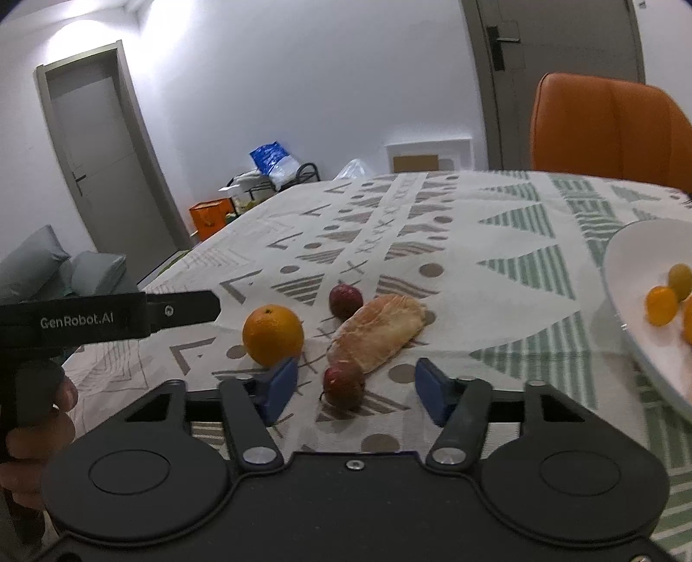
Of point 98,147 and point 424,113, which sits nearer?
point 424,113

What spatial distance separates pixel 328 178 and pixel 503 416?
1.97 m

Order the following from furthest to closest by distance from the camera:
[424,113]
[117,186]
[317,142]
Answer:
1. [117,186]
2. [317,142]
3. [424,113]

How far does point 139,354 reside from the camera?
0.25m

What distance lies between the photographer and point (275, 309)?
0.671ft

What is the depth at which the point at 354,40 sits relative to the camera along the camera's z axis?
1.33 m

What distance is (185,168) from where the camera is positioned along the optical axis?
2335mm

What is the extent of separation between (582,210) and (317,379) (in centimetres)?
30.7

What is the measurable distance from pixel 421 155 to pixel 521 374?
160.1 centimetres

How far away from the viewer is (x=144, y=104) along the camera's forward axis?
6.293 feet

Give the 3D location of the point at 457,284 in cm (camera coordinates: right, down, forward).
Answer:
(7.5, -0.1, 22.8)

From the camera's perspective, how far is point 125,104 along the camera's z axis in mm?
1795

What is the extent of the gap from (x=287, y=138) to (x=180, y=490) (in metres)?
2.08

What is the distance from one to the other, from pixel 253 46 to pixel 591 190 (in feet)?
6.66

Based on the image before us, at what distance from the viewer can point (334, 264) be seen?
0.28 meters

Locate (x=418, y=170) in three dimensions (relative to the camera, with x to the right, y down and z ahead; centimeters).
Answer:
(32.9, -60.9, 160.6)

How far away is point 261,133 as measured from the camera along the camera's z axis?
1888 mm

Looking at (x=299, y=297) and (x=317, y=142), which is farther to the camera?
(x=317, y=142)

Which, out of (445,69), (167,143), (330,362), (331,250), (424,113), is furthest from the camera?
(167,143)

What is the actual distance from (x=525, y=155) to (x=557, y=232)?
1.41m

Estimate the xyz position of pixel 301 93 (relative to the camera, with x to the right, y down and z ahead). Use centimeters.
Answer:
(-31.4, -112.1, 163.0)

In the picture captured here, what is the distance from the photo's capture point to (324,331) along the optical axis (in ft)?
0.74

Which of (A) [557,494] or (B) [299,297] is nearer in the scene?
(A) [557,494]
